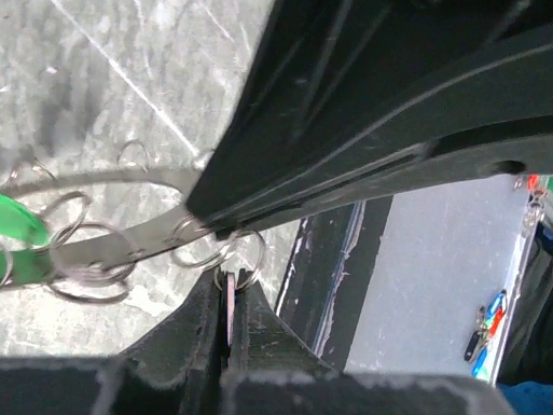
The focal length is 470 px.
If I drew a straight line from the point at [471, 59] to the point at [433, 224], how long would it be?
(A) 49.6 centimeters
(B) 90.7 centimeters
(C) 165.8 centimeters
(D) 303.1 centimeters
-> A
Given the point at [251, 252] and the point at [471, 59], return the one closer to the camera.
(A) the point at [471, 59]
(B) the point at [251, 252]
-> A
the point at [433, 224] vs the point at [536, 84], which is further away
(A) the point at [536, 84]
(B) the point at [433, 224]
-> B
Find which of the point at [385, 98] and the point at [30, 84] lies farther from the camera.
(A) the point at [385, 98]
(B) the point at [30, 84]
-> B
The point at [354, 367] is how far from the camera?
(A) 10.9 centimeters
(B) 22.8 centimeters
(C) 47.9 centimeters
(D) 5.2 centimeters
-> C
